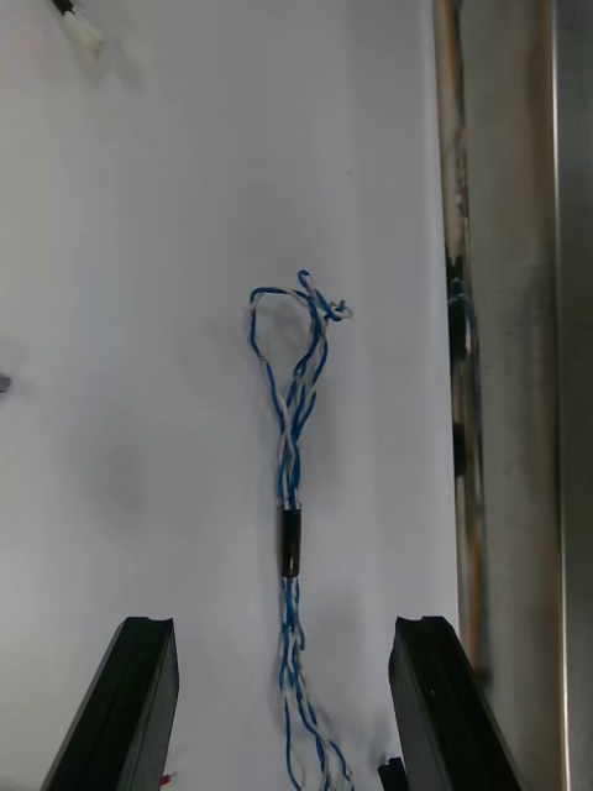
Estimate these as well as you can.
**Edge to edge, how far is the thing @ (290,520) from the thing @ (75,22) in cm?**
about 12.1 centimetres

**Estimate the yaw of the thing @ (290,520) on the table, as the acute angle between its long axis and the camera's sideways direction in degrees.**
about 89°

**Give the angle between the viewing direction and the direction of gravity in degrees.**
about 13°

